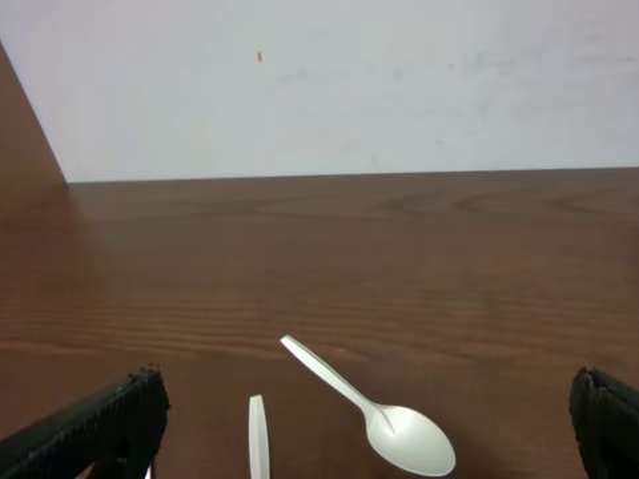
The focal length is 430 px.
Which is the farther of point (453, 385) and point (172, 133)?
point (172, 133)

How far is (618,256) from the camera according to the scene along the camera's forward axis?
15.08 inches

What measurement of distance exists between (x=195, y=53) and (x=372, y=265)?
36.6 cm

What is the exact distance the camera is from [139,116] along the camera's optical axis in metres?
0.630

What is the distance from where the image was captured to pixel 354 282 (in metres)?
0.402

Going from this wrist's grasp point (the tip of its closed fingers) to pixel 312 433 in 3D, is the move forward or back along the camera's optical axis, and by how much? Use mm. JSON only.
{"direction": "forward", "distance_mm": 179}

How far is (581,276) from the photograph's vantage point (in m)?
0.366

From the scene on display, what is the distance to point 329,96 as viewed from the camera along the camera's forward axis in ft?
1.841

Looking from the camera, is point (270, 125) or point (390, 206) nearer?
point (390, 206)

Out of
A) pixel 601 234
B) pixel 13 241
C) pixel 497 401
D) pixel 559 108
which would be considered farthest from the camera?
pixel 13 241

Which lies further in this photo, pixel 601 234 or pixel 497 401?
pixel 601 234

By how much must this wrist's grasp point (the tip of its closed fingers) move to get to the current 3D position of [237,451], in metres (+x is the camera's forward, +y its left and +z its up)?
(0.177, 0.059, -0.097)

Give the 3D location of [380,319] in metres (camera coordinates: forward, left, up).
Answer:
(0.354, -0.051, -0.066)

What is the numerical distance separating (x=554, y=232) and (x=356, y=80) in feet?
0.984

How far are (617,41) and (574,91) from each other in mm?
66

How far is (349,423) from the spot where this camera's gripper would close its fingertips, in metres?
0.200

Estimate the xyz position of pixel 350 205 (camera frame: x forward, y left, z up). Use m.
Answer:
(0.537, -0.040, 0.042)

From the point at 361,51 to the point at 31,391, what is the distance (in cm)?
46.9

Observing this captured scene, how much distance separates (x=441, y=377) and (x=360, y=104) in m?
0.378

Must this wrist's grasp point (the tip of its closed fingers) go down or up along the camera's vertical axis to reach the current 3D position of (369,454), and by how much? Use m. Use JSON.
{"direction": "down", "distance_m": 0.095}

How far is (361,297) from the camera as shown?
1.257ft

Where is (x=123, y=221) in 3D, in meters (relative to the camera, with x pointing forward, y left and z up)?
(0.574, 0.246, 0.023)

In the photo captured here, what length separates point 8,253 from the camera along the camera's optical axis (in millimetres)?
535

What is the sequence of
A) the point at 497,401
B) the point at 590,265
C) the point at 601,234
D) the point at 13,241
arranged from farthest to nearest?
the point at 13,241, the point at 601,234, the point at 590,265, the point at 497,401

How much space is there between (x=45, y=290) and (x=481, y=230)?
17.69 inches

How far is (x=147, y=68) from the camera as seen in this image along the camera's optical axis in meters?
0.590

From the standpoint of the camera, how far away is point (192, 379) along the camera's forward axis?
0.327 metres
